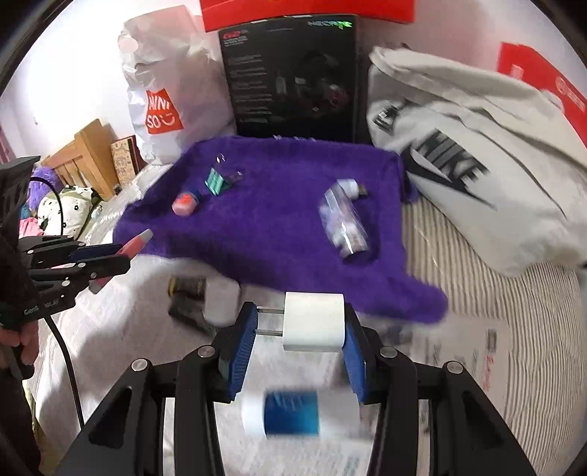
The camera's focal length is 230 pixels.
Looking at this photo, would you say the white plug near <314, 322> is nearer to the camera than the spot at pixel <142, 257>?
yes
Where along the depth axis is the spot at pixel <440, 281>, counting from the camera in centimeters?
20 cm
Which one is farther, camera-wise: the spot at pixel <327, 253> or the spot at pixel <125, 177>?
the spot at pixel <125, 177>
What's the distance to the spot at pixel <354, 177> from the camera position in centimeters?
29 cm
